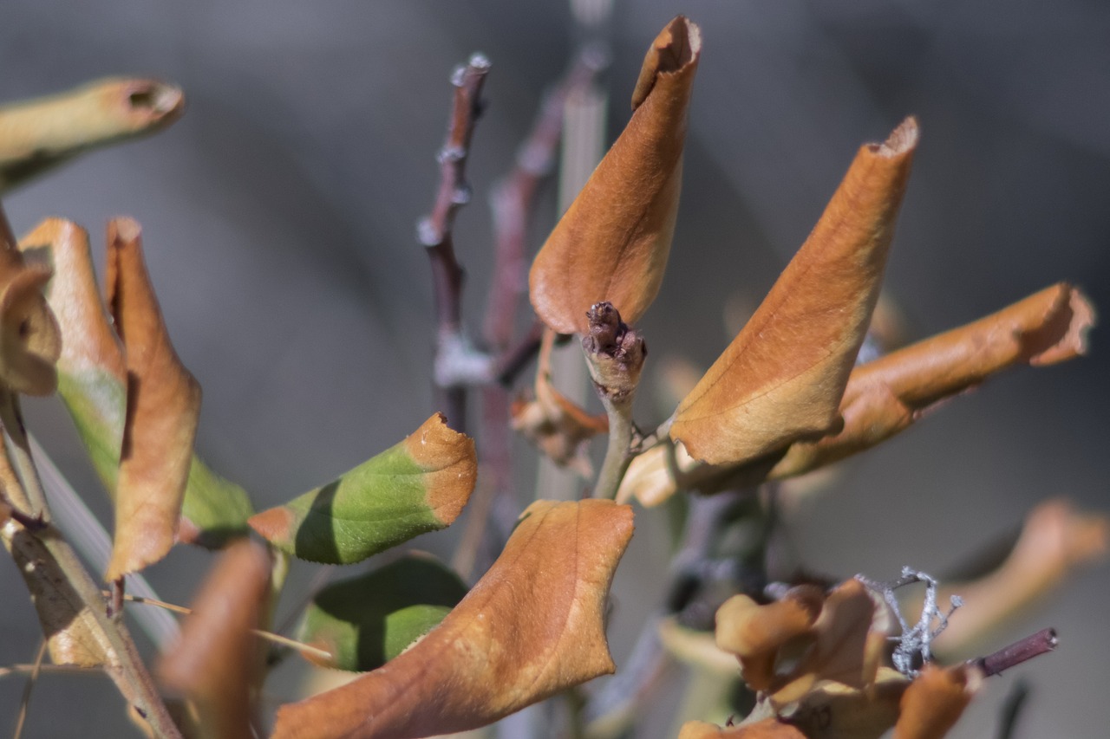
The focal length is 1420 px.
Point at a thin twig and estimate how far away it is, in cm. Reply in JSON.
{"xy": [444, 243], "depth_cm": 15.6}
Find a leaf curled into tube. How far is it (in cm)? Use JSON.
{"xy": [146, 411], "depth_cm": 11.6}
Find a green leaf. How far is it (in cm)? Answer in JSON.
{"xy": [107, 385], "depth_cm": 12.5}
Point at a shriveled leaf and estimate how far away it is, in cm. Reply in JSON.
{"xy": [494, 636], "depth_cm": 10.8}
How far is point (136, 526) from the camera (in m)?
0.117
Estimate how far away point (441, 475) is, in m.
0.113
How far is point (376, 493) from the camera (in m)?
0.116
